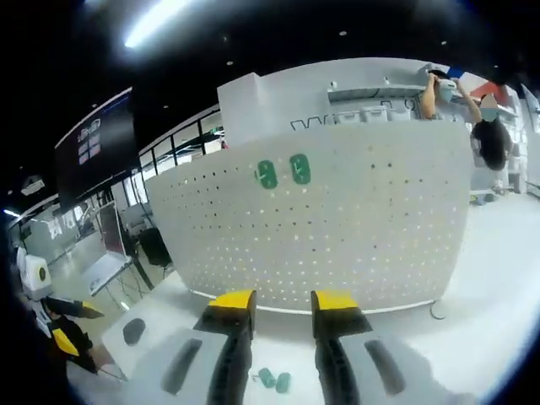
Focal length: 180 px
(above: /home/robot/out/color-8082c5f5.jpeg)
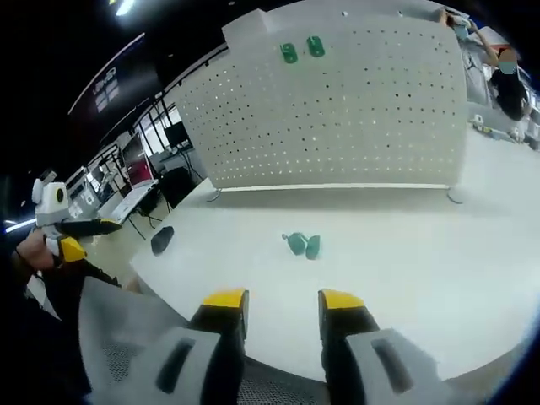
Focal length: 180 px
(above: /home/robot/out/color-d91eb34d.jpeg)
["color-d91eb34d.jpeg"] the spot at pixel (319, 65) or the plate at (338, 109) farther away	The plate at (338, 109)
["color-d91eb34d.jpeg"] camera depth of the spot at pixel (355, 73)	9.0 in
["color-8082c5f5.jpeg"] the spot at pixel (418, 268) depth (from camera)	9.5 in
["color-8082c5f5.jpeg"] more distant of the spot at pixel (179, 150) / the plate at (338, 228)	The spot at pixel (179, 150)
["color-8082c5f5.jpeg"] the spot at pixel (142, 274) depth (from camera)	25.9 in
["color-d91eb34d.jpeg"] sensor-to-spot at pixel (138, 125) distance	172.3 in
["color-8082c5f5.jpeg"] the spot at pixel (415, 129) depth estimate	7.1 in
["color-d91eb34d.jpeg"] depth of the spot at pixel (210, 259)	13.3 in
